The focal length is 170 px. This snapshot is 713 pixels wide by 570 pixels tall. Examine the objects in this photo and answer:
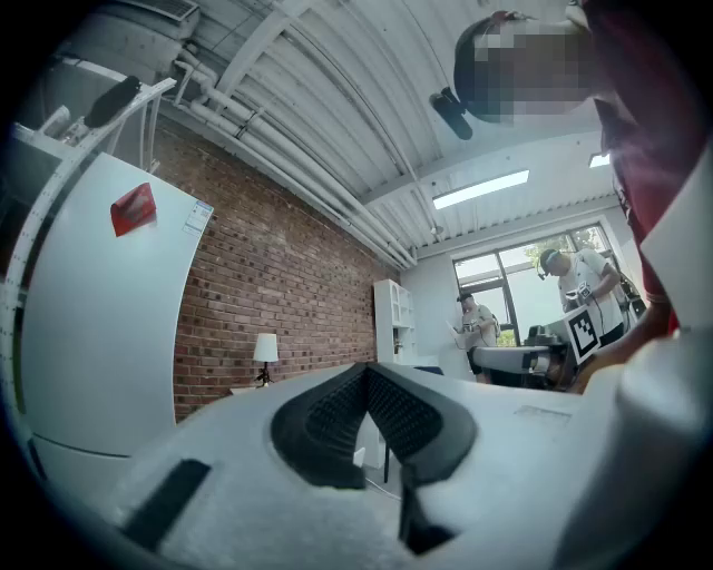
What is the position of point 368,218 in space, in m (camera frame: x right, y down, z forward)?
(0.119, -0.810, 2.003)

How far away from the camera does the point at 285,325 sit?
1283 millimetres

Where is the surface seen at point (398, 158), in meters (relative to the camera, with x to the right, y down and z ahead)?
(0.444, -1.408, 1.606)

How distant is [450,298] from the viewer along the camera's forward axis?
2.871 m

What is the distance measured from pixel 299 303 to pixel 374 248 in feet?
5.895

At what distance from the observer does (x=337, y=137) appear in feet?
4.473

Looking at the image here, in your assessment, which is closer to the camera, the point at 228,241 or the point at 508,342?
the point at 228,241

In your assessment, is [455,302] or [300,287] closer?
[300,287]

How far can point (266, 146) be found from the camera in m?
1.062

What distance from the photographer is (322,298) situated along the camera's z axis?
1679 millimetres

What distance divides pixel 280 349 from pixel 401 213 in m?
2.412

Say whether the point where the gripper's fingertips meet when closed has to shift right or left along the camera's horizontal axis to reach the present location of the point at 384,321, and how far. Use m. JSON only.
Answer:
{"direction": "right", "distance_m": 0.346}

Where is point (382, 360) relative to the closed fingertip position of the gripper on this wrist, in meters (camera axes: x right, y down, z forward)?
(0.307, 0.947, 1.969)

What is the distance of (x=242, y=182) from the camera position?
1.144 meters

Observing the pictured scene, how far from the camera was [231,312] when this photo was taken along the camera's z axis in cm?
96.0

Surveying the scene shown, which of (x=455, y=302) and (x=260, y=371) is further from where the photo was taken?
(x=455, y=302)

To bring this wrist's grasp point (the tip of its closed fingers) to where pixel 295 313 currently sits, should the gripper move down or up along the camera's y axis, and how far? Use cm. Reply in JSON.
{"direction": "down", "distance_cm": 20.1}

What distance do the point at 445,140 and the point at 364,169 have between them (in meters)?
0.959

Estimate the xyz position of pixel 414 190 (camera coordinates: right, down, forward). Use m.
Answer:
(0.763, -1.264, 2.049)

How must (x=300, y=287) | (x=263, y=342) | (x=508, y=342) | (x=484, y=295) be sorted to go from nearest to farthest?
1. (x=263, y=342)
2. (x=300, y=287)
3. (x=508, y=342)
4. (x=484, y=295)

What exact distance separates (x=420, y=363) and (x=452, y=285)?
5.037ft

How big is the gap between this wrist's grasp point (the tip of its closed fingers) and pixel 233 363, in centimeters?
122.5

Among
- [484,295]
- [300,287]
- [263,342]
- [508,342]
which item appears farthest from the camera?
[484,295]

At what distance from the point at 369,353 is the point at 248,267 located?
1.730m

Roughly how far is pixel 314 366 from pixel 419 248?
2.990m

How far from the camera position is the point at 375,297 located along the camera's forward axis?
239.0 centimetres

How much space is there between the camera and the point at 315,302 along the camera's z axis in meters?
1.604
